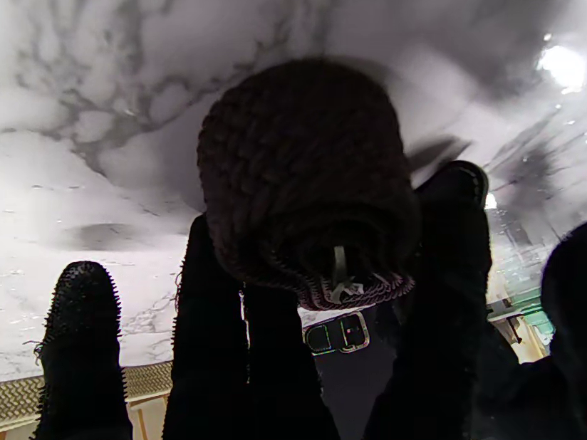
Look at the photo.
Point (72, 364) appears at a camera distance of 3.3 inches.
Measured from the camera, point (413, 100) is 4.3 inches away.
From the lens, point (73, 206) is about 4.4 inches away.
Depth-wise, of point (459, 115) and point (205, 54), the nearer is point (205, 54).
